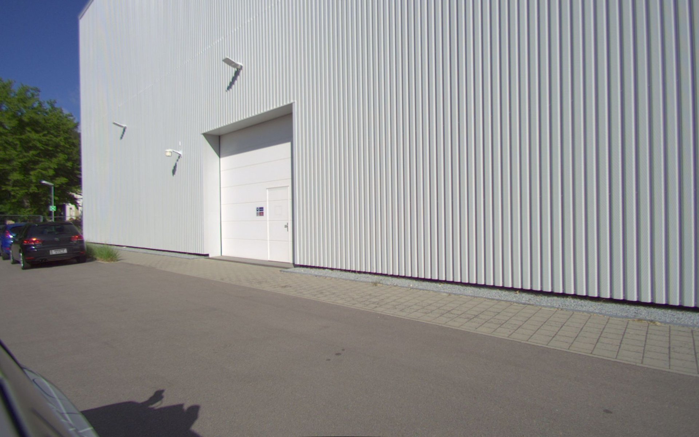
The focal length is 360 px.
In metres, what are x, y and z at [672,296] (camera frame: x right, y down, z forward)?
(4.28, 1.00, 4.73)

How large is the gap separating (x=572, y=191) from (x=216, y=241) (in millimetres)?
11435

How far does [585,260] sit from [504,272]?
1174 mm

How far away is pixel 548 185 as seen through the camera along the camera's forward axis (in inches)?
223

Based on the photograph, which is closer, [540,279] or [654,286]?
[654,286]

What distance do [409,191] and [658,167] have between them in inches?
150

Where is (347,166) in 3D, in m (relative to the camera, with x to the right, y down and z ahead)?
(0.07, -1.13, 8.42)

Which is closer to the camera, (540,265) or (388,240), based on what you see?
(540,265)

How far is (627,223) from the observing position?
16.5ft

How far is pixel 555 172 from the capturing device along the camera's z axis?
5.64 m

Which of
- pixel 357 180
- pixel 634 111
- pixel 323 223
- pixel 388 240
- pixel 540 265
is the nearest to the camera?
pixel 634 111

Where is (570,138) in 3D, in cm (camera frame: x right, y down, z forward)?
(342, -116, 549)

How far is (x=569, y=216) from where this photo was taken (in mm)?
5462

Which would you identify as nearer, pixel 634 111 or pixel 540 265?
pixel 634 111

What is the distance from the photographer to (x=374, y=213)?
789 cm

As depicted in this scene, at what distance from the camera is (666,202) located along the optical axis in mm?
4750

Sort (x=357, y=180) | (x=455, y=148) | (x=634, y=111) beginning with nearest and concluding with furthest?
(x=634, y=111) → (x=455, y=148) → (x=357, y=180)

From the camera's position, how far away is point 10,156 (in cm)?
3103

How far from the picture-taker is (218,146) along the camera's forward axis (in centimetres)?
1353

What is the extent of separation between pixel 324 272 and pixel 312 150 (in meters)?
2.98

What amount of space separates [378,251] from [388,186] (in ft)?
4.50

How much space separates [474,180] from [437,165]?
0.79 metres

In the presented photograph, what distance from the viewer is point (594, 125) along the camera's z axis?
17.2ft
